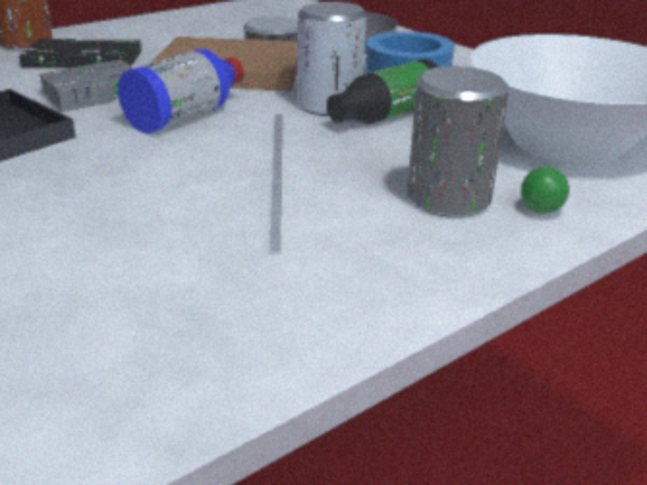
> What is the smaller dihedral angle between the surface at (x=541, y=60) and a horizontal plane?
approx. 57 degrees
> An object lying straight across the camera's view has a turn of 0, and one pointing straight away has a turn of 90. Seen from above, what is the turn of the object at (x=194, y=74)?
approx. 51 degrees
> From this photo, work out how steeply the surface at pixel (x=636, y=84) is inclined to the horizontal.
approx. 56 degrees
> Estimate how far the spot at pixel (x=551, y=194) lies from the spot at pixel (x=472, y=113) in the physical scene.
approx. 10 cm
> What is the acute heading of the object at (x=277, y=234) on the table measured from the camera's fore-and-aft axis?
approx. 3 degrees
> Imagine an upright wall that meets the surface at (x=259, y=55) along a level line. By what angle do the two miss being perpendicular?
approx. 0 degrees
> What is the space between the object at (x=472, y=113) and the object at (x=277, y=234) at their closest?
approx. 11 cm
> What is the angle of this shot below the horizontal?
approx. 31 degrees
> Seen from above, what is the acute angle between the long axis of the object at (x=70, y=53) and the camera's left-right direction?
approx. 0 degrees
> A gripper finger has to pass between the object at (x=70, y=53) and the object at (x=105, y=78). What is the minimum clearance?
approx. 4 cm
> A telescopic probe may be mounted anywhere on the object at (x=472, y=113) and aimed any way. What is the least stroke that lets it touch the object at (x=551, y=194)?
approx. 2 cm
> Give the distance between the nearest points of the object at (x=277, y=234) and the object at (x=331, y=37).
approx. 3 cm
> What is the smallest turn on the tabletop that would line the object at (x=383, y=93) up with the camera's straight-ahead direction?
approx. 49 degrees
